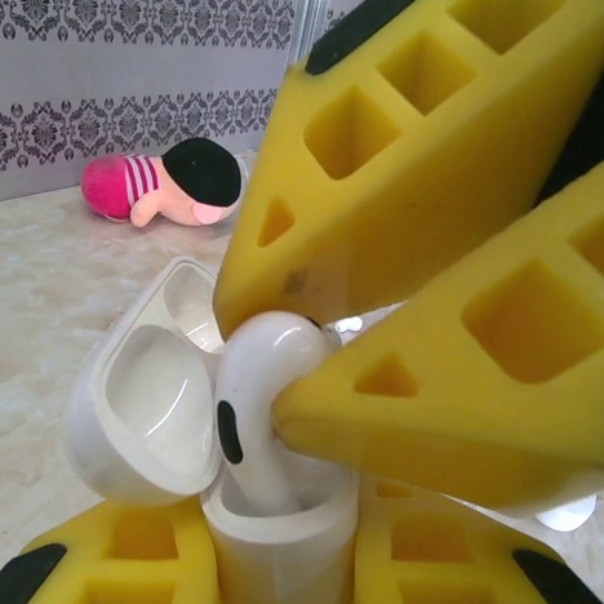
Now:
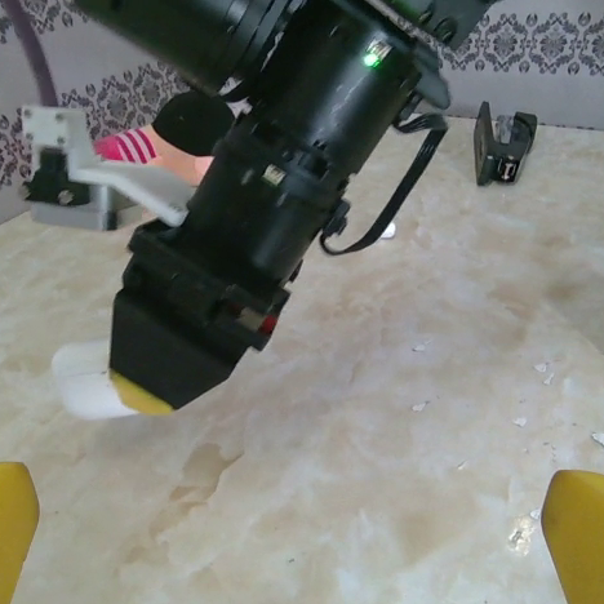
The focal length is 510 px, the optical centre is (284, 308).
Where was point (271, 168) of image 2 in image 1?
moved
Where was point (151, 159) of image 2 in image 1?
[153, 190]
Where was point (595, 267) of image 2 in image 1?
hidden
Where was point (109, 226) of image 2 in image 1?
moved
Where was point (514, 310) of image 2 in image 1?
hidden
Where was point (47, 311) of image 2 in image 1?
[19, 315]
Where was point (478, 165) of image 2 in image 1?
hidden
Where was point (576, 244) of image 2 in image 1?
hidden
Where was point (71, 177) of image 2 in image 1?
moved
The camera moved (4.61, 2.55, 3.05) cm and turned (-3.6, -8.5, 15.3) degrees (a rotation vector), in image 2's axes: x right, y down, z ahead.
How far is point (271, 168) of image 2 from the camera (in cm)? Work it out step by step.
Same point in image 1: it moved, so can't triangulate
Depth by eye ≈ 19.5 cm
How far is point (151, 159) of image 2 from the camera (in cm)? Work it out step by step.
Same point in image 1: (153, 190)
Lens distortion: small
Without the rotation = (153, 190) rotated by (3.6, 8.5, -15.3) degrees = (199, 189)
Parallax in x = 199 - 151 = 48 px
Pixels from centre = 199 - 284 = -85 px
Depth = (focal length × move right - pixels from centre × move ahead) / parallax = (510 × 4.61 - (-85) × 3.05) / 48 = (2351.1 - (-259.25)) / 48 = 2610.35 / 48 = 54.4 cm
